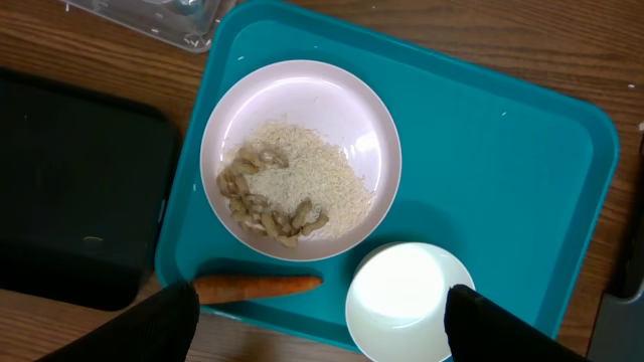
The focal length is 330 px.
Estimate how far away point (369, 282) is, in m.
0.33
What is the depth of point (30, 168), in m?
0.31
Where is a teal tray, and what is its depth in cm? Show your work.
Pixel: (510, 146)
Endpoints: (185, 138), (580, 261)
Size in the image = sqrt((580 - 185)^2 + (261 - 138)^2) = 414 px
Physical size: about 40.8 cm
Depth = focal length * physical size / size in the image = 330 * 40.8 / 414 = 32.5 cm
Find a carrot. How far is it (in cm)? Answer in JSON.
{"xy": [219, 288], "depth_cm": 30.0}
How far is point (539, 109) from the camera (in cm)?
32.9
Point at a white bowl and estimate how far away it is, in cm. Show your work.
Pixel: (300, 89)
Endpoints: (200, 160), (400, 160)
Size in the image = 400 - 200 = 200 px
Physical size: about 18.6 cm
Depth = focal length * physical size / size in the image = 330 * 18.6 / 200 = 30.7 cm
